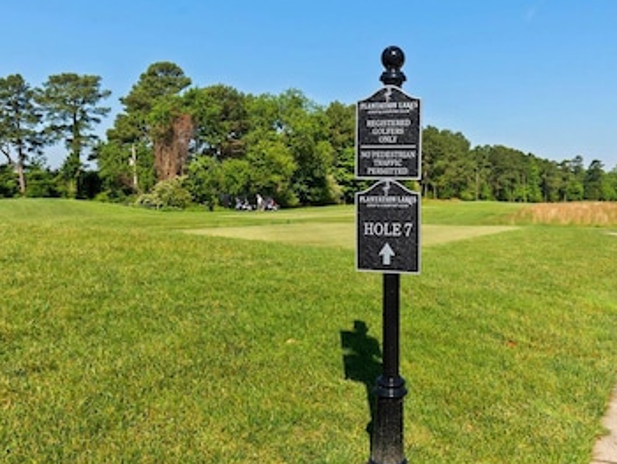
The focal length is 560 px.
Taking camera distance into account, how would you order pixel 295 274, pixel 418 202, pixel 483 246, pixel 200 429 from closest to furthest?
1. pixel 418 202
2. pixel 200 429
3. pixel 295 274
4. pixel 483 246

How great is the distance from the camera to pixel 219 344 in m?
5.01

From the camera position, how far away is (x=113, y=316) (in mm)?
5329

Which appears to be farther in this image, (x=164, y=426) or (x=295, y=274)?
(x=295, y=274)

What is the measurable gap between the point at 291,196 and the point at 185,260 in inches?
2073

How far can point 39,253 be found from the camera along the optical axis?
6910mm

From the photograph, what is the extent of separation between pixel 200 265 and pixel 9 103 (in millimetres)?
72147

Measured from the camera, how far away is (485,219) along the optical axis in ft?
109

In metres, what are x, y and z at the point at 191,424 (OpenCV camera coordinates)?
(-0.71, 1.21, 3.76)

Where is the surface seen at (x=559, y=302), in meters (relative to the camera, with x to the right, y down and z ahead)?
(3.63, 1.02, 7.68)

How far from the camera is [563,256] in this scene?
1238cm

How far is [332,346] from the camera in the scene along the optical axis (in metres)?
5.29

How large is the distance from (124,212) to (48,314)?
26670 mm

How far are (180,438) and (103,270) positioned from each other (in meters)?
3.31

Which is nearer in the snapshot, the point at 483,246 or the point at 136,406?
the point at 136,406

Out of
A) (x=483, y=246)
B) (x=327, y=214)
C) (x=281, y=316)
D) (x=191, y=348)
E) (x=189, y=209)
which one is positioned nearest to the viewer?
(x=191, y=348)

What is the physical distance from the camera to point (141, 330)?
5.09 metres

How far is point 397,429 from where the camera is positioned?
3308mm

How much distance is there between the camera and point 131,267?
6.74 metres

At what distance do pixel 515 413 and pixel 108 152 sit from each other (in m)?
70.5

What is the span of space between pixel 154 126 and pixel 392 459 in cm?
6136

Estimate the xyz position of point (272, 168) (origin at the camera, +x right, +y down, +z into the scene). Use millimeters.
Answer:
(-3265, -6313, 55846)

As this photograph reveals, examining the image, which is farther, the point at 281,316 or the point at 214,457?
the point at 281,316
